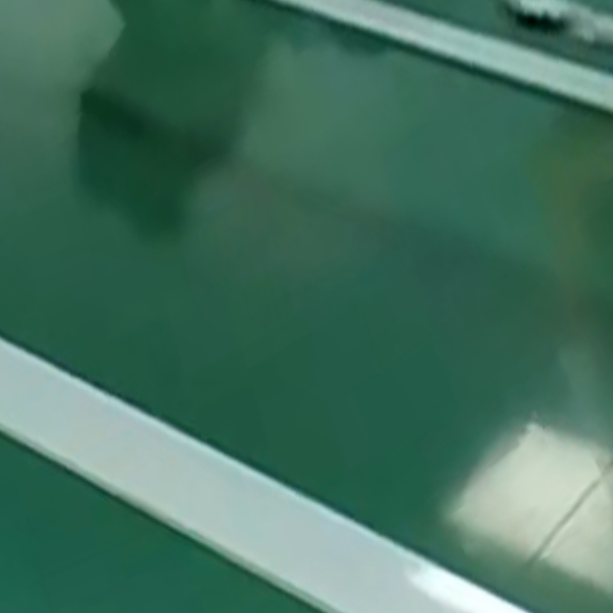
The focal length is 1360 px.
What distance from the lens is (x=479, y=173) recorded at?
5.861ft

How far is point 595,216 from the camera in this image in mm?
1593

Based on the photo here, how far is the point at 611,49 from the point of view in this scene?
852mm

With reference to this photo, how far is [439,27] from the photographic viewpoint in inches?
46.93

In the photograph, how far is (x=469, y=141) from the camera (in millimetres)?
1740

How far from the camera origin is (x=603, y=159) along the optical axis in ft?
5.01

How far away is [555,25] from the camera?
87.7 centimetres

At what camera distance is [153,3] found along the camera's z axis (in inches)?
43.24

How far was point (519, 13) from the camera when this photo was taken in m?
0.88
